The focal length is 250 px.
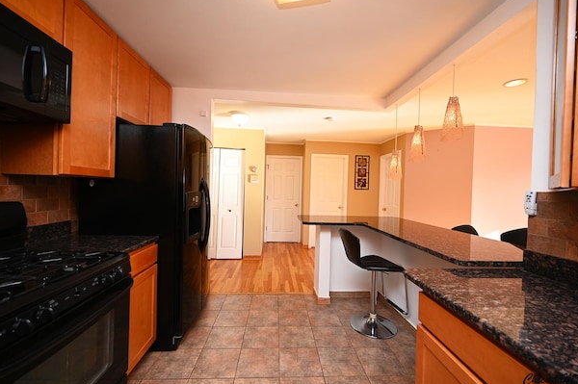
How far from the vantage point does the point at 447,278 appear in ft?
3.35

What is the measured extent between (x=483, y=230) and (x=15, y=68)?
534 centimetres

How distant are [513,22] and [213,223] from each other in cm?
397

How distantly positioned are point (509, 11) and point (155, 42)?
2292mm

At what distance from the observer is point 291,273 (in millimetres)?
3696

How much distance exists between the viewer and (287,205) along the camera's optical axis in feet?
19.3

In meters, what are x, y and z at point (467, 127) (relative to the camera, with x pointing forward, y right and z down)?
(4.05, 2.88, -1.04)

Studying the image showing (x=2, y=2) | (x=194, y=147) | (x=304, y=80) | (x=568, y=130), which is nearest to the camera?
(x=568, y=130)

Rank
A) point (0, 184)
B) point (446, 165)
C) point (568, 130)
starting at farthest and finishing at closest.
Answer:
point (446, 165) > point (0, 184) > point (568, 130)

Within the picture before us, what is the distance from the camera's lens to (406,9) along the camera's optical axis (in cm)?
147

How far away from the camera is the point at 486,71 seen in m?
2.21

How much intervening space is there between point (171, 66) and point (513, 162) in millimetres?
5014

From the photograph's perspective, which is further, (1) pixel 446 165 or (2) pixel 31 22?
(1) pixel 446 165

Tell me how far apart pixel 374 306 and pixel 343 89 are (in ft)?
7.06

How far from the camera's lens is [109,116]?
1.70m

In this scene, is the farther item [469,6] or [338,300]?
[338,300]

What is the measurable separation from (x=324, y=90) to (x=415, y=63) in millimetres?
929

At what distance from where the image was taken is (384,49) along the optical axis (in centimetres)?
190

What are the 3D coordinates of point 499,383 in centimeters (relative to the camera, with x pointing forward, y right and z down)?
(65, 55, 50)

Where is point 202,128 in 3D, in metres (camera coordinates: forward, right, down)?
(2.73, -0.93, -0.68)

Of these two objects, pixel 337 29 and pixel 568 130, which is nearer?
pixel 568 130

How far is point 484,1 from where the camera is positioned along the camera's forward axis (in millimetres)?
1405

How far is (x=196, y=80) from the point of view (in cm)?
256
